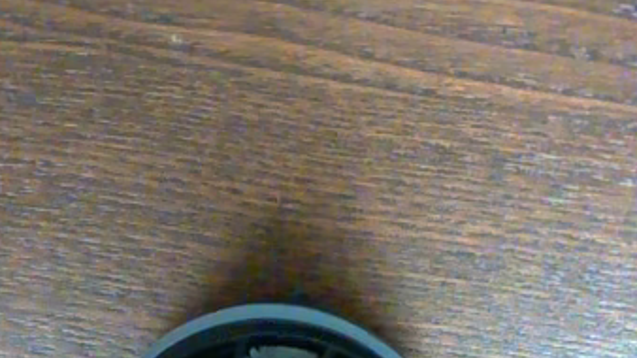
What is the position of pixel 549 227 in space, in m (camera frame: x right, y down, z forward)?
(0.039, 0.008, 0.106)

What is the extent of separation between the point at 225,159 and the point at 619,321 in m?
0.073

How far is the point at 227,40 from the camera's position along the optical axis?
0.348ft

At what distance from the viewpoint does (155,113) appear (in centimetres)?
10.6

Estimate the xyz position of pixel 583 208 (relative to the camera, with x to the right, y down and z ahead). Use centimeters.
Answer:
(4.4, 0.5, 10.6)

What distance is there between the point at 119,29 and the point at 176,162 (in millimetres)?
25

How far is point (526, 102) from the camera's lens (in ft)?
0.348

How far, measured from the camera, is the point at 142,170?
0.347ft

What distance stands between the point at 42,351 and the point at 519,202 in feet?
0.289

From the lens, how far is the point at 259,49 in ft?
0.348

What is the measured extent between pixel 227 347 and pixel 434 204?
4.3 centimetres

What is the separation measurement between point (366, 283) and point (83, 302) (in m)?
0.050

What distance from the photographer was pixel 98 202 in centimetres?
10.6

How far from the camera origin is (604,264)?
0.106 meters

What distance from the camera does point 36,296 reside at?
4.15 inches

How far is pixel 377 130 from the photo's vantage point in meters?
0.106

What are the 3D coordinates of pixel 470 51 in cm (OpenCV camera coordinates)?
(2.5, -2.1, 10.6)
